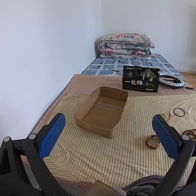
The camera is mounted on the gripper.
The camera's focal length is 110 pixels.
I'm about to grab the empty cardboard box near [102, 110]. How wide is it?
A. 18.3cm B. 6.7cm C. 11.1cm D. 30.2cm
A.
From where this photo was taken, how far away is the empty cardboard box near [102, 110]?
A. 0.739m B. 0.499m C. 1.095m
B.
